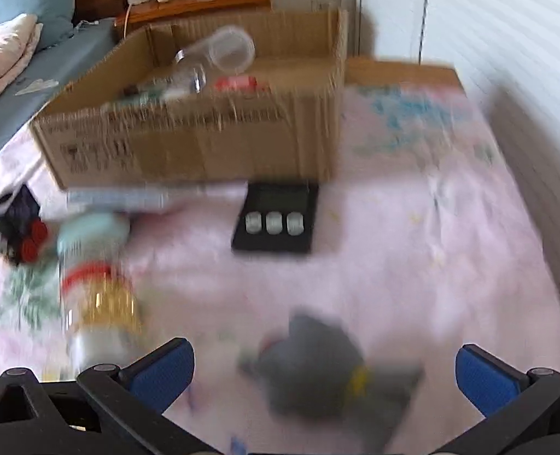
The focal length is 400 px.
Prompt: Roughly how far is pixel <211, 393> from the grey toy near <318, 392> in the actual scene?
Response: 0.069m.

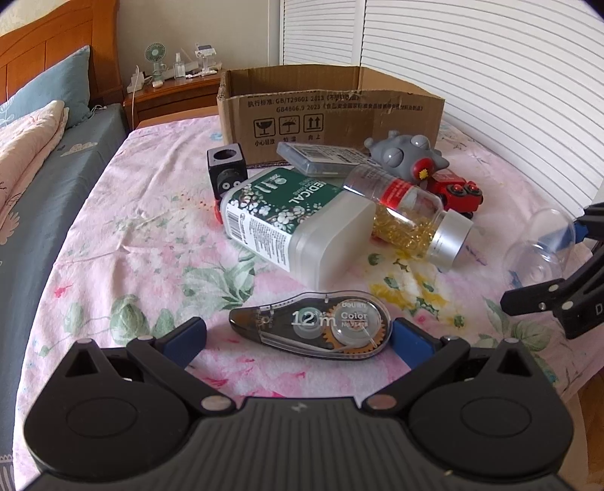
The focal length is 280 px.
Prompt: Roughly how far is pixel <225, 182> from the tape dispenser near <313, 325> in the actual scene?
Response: 0.114m.

